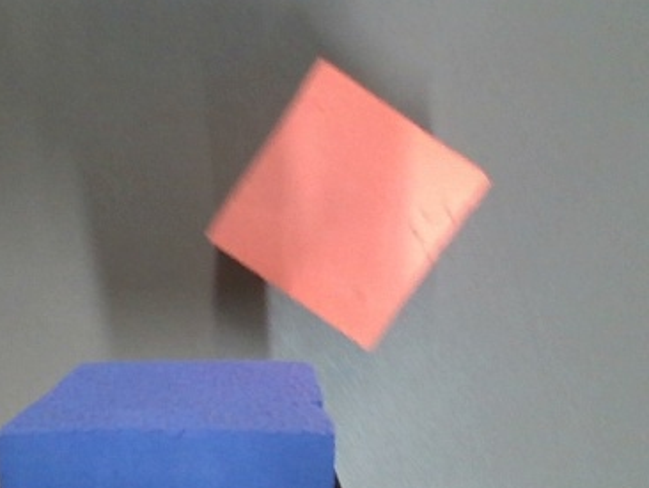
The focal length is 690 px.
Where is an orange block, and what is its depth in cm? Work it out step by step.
Pixel: (353, 199)
Edge pixels: (287, 291), (406, 119)
Size in pixels = √((406 - 287)² + (291 - 119)²) = 209 px
Real size ≈ 6.0 cm
Depth = focal length · real size / size in pixels = 690 · 6.0 / 209 = 19.8 cm
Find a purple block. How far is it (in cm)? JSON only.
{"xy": [167, 487], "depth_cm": 11.6}
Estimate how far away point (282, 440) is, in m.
0.114
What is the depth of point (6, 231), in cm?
26.6
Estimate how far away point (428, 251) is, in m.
0.200
